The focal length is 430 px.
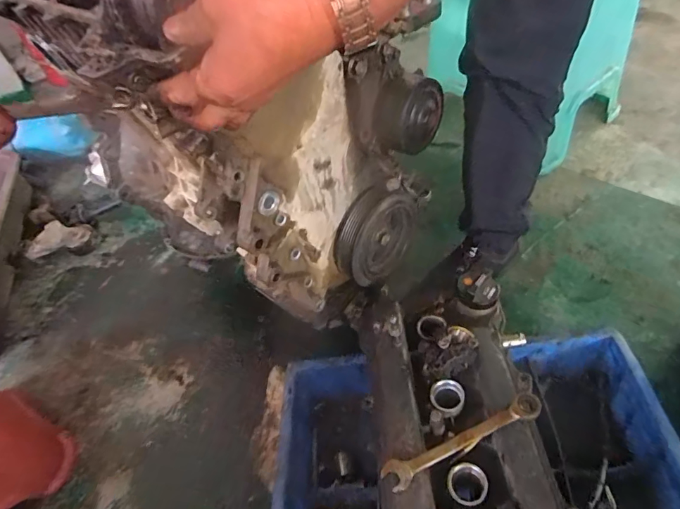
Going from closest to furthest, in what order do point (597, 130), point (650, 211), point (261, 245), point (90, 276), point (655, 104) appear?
point (261, 245) → point (650, 211) → point (90, 276) → point (597, 130) → point (655, 104)

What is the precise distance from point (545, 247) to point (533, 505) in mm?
509

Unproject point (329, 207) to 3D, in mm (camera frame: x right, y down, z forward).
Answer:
(-12, -55, 507)

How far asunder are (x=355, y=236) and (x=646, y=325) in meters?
0.475

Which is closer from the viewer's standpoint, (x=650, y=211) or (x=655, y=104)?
(x=650, y=211)

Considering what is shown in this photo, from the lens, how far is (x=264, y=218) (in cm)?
45.4

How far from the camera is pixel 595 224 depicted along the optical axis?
0.770 m

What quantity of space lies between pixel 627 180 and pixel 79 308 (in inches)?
42.82

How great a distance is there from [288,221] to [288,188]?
39 millimetres

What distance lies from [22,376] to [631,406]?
0.876m

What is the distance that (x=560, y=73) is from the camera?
466 millimetres

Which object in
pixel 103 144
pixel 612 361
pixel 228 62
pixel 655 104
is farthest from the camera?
pixel 655 104

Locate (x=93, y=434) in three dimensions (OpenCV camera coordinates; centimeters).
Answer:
(-35.9, 26.4, 64.2)

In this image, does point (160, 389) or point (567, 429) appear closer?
point (567, 429)

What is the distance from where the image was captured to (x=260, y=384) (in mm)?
676

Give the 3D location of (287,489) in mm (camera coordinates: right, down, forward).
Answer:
(-59, 267, 485)

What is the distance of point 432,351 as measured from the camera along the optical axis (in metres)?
0.484

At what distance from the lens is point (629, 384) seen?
1.633ft

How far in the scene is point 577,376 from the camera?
0.574 m

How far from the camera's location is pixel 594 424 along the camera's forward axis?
1.758ft

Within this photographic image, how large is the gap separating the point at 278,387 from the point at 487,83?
487 millimetres

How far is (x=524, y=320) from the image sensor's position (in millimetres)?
684

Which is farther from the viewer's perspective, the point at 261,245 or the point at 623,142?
the point at 623,142
